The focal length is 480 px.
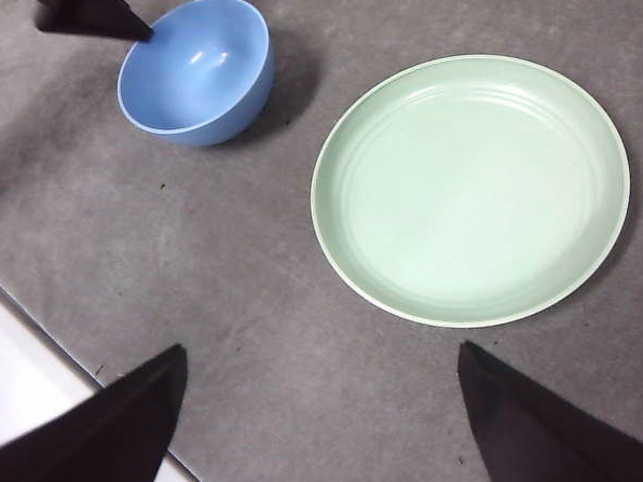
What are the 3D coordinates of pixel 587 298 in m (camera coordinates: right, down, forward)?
(0.161, 0.035, 0.296)

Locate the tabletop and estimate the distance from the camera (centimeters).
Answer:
(238,298), 36.3 centimeters

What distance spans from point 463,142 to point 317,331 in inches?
6.80

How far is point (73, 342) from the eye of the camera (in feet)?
1.274

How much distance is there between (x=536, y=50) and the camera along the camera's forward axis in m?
0.374

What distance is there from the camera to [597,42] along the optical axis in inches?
14.24

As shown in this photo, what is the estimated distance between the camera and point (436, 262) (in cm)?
32.8

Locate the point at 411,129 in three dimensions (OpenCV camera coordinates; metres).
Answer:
(0.069, -0.085, 0.370)

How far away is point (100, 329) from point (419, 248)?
255mm

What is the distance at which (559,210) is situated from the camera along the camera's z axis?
31.6 cm

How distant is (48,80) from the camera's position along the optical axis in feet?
1.730

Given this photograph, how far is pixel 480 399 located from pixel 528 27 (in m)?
0.366

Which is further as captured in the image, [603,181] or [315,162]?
[315,162]

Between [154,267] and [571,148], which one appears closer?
[571,148]

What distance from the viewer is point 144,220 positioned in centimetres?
41.7

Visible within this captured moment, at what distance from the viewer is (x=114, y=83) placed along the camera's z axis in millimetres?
497

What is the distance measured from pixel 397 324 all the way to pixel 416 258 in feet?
0.154

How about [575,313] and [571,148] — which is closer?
[575,313]
